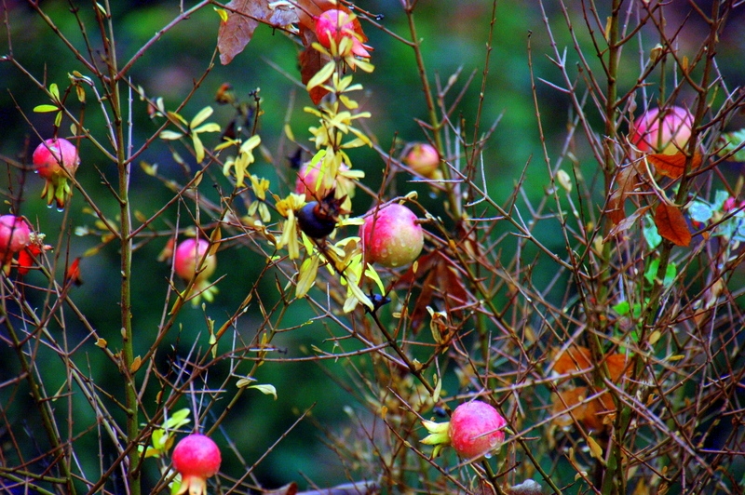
Input: Can u tell how long the small unripe pomegranate at (x=56, y=168) is
[inches]
Output: 2.0 in
Input: How far off is the curled dry leaf at (x=435, y=287) from whoever took this picture, in inches?
Output: 32.1 in
Input: How long is the red leaf at (x=673, y=163), measured along its longest visible side, in inches?
Output: 1.3 in
